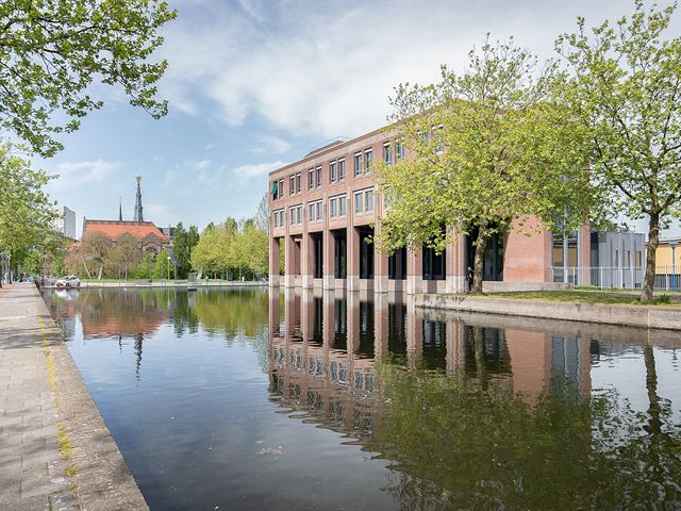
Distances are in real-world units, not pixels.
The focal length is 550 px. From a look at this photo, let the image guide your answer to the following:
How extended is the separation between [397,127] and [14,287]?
4437cm

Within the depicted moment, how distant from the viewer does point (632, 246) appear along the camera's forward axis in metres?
42.8

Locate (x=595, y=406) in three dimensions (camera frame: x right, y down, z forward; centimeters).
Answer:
(402, 237, 867)

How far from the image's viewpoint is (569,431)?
23.9ft

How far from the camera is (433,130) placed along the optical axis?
102ft

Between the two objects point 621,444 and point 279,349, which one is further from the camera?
point 279,349

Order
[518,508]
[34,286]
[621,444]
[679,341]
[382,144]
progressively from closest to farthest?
[518,508] < [621,444] < [679,341] < [382,144] < [34,286]

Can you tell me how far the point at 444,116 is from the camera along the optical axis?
29.8 meters

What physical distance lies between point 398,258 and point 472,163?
2450 cm

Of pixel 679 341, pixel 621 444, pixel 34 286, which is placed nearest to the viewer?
pixel 621 444

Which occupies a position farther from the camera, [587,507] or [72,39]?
[72,39]

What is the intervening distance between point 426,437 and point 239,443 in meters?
2.36

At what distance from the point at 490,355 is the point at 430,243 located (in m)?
17.3

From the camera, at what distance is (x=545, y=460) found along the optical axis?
6.21m

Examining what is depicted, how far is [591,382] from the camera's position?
34.3ft

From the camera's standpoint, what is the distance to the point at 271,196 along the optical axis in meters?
69.9

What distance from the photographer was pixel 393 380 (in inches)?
413

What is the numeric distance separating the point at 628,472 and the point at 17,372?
9703 mm

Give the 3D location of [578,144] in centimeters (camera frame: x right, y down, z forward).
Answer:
(952, -445, 2201)

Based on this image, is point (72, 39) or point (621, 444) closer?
point (621, 444)

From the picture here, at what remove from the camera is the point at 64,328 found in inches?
792

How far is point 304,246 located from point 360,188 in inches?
502

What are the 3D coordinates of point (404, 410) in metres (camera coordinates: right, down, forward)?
(0.97, 2.34, 8.27)
